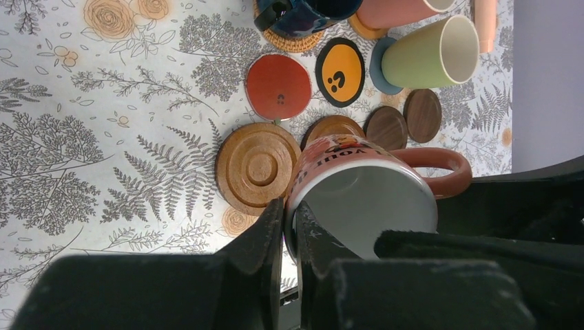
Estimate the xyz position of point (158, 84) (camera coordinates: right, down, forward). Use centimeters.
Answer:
(-13.4, -8.3, 29.2)

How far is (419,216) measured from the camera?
14.3 centimetres

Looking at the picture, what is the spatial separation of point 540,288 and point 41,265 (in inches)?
13.76

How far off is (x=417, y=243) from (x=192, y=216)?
259mm

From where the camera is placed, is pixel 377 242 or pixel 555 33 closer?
pixel 377 242

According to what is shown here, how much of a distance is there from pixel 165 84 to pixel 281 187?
17.0cm

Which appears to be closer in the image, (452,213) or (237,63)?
(452,213)

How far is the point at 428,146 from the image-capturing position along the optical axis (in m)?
0.508

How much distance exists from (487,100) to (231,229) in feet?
1.823

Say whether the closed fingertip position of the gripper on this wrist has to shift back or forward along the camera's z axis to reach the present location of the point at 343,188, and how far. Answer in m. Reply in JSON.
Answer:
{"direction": "forward", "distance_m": 0.034}

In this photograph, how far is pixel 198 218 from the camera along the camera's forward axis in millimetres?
325

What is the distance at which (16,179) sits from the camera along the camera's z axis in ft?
0.807

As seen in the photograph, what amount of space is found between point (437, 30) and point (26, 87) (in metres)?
0.413

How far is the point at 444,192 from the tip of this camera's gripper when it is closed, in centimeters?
7.9

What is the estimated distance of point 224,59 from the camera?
322 millimetres

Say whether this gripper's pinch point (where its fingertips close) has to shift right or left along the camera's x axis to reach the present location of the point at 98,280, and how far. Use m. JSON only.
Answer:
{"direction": "left", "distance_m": 0.019}

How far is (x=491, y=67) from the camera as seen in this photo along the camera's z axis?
22.85 inches

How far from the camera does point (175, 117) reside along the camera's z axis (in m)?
0.303

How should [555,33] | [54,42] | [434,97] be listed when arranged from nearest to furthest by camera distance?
[54,42] < [434,97] < [555,33]

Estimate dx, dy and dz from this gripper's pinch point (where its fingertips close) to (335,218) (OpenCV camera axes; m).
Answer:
(0.027, 0.012, 0.030)

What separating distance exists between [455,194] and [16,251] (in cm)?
34.0

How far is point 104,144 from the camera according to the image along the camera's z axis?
274mm

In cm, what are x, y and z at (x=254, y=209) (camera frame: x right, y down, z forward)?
(-4.5, 4.8, 34.6)

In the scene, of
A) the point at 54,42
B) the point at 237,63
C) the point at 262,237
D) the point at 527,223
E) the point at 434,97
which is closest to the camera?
the point at 262,237

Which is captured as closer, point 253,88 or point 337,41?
point 253,88

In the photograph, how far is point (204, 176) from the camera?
32.4 cm

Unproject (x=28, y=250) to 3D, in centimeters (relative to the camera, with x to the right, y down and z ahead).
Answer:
(-23.0, 7.2, 25.5)
